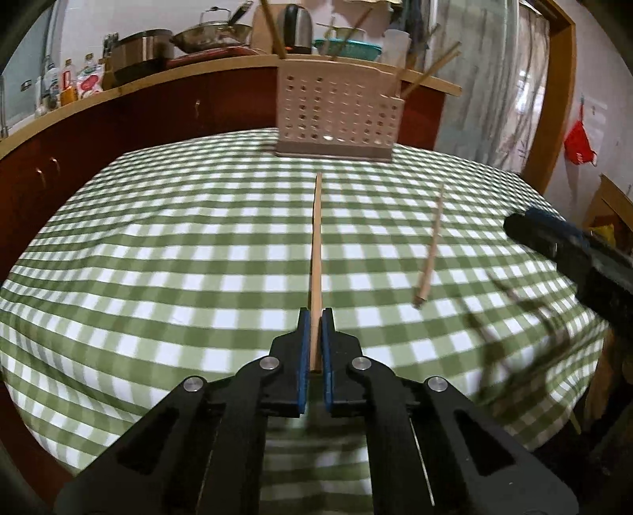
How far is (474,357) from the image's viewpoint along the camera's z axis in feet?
0.391

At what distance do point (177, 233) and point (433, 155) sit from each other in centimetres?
48.3

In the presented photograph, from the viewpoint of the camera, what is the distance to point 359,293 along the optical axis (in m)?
0.157

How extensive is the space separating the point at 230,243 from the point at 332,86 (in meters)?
0.245

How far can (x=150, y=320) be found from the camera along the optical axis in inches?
4.88

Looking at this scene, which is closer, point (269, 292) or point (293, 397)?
point (293, 397)

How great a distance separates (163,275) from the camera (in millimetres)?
153

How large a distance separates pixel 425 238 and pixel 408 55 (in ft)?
4.016

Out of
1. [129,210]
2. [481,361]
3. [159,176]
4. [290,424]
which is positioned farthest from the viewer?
[159,176]

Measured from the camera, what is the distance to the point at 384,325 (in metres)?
0.139

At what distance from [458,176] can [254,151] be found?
348mm

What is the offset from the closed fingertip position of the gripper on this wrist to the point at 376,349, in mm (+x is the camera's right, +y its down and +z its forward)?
(34, 18, -4)

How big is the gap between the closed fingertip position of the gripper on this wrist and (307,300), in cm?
2.2

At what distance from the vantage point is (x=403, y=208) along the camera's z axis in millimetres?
246

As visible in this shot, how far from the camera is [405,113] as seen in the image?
2.067 feet

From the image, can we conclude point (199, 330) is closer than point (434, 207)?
Yes

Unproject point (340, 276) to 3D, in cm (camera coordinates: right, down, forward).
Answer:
(1.7, 1.4, 16.7)

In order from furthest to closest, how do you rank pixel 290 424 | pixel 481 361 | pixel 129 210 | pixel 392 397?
pixel 129 210 > pixel 481 361 > pixel 290 424 > pixel 392 397

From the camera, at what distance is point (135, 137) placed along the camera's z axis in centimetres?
61.5

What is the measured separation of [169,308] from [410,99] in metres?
0.789

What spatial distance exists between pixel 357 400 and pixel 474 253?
196 mm

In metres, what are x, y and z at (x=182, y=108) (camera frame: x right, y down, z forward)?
(-0.423, -0.464, 0.580)

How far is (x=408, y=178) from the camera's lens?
313 millimetres

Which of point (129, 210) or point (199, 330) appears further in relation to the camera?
point (129, 210)

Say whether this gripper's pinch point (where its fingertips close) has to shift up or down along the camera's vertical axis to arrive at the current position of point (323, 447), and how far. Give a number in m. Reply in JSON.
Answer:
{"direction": "down", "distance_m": 0.053}

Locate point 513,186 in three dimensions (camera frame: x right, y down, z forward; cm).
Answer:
(44.4, -15.5, 39.9)

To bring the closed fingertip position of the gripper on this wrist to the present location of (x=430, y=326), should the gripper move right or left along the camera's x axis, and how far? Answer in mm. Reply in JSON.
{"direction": "right", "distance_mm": 73}
